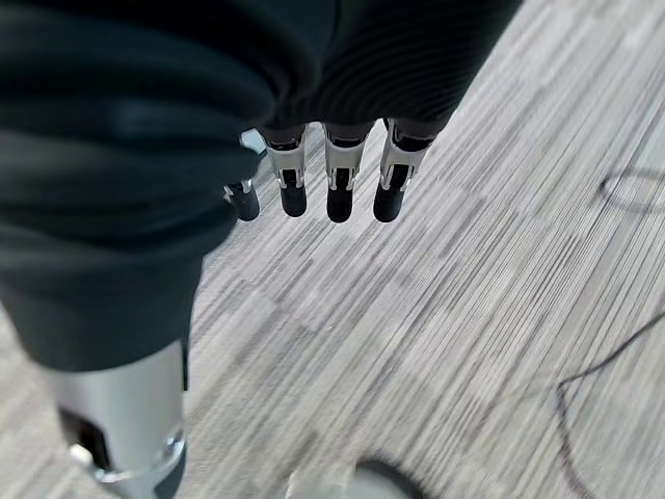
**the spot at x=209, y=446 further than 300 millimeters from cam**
yes

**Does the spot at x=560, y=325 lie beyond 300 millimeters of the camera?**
yes

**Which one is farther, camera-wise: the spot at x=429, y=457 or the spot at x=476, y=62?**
the spot at x=429, y=457

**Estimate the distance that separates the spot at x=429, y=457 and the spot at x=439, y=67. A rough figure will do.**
578 millimeters

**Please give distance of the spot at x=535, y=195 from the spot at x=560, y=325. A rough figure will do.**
266 millimeters

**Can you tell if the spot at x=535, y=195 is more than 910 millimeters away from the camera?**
no

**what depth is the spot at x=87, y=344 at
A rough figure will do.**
61 millimeters

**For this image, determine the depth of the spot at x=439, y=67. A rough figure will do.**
78 millimeters

